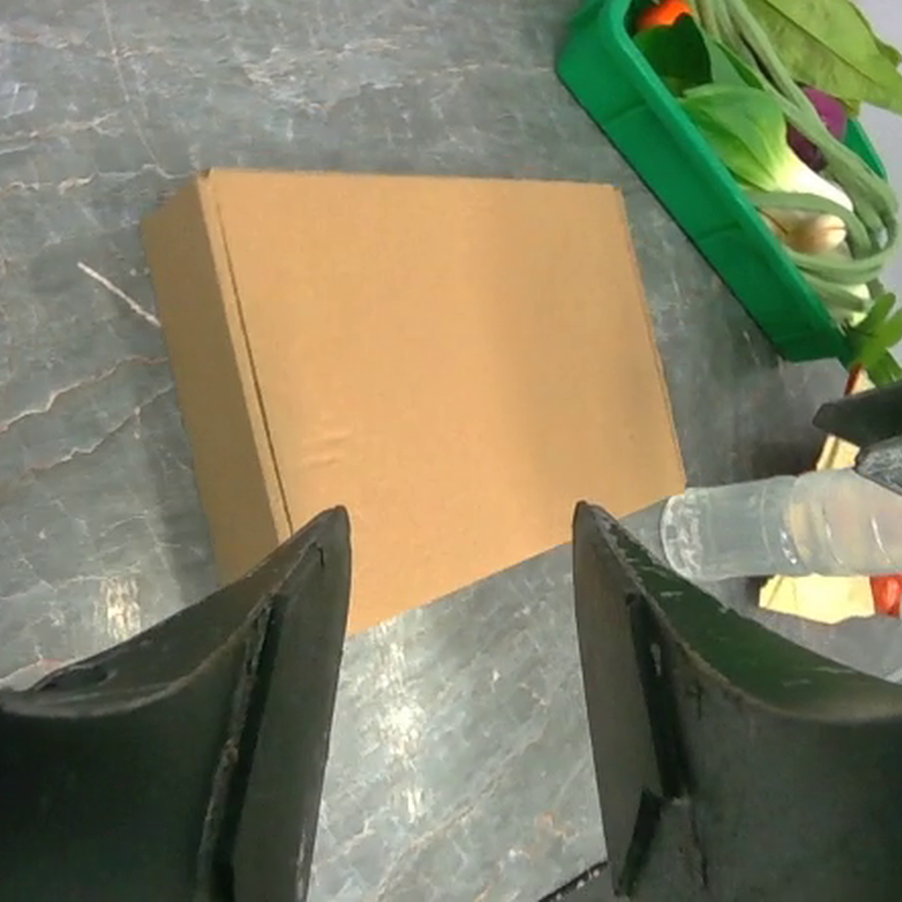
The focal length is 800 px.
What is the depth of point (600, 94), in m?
0.534
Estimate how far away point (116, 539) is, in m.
0.310
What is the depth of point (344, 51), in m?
0.420
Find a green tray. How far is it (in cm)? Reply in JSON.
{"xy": [604, 68], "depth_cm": 51.4}
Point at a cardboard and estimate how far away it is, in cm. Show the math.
Position in the image: (419, 352)
Edges: (372, 178), (466, 584)
Apparent size = sqrt((466 - 372)**2 + (584 - 178)**2) = 417 px
True size ~ 17.8 cm
Depth = focal length * true size / apparent size = 800 * 17.8 / 417 = 34.1 cm
